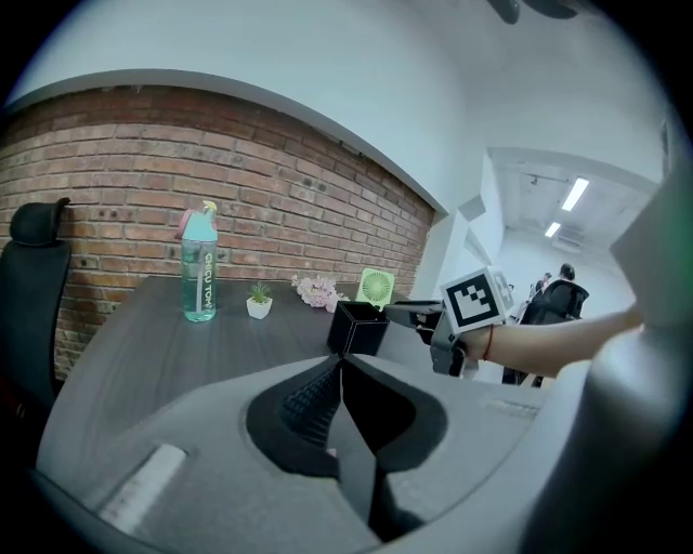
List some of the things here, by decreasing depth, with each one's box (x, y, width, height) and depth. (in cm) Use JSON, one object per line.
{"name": "green square fan", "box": [356, 268, 38, 41], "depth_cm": 64.2}
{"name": "pink flower bouquet", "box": [291, 275, 59, 38], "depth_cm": 54.4}
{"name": "small potted plant", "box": [247, 282, 25, 37], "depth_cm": 40.1}
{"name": "teal water bottle", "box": [176, 201, 42, 121], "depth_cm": 26.3}

